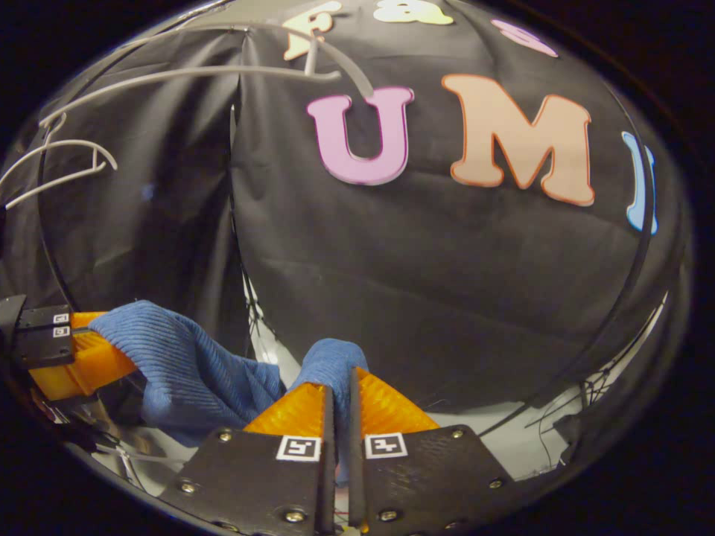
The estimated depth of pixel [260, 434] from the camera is 5.8 centimetres.
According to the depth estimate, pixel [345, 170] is 54.6 centimetres from the camera.
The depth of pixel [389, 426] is 7.3 centimetres.
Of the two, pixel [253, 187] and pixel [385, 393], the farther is pixel [253, 187].
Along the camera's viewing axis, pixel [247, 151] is 65.1 centimetres out.
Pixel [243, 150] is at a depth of 65.4 centimetres.
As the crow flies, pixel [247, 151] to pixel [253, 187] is 15.2 centimetres.
